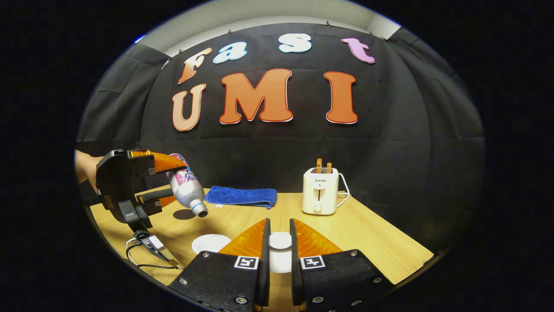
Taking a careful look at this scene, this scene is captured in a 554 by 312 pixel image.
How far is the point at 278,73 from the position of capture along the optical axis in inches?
22.59

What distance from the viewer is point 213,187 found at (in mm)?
663

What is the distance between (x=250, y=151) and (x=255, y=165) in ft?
0.272

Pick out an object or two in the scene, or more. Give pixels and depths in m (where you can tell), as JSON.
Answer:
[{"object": "white teacup lid", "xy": [280, 241]}, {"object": "table", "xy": [368, 242], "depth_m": 0.230}]

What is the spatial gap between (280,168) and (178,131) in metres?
0.698

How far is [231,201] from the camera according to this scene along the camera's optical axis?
1.836 feet

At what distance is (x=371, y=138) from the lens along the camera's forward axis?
54.4 cm

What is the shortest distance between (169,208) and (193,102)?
2.219ft

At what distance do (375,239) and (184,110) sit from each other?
1.123 meters

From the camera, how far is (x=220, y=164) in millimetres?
699

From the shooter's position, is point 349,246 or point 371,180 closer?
point 349,246

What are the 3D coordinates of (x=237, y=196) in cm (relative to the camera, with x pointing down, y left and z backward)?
(19.3, 18.5, -59.7)

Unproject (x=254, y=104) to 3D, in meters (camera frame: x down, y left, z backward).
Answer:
(-0.303, 0.114, -0.619)

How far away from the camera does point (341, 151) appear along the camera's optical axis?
59.9 centimetres

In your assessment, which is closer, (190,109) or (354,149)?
(354,149)

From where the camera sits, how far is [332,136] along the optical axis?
0.593 metres

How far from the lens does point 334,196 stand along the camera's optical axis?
415mm

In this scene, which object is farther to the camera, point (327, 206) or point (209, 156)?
point (209, 156)
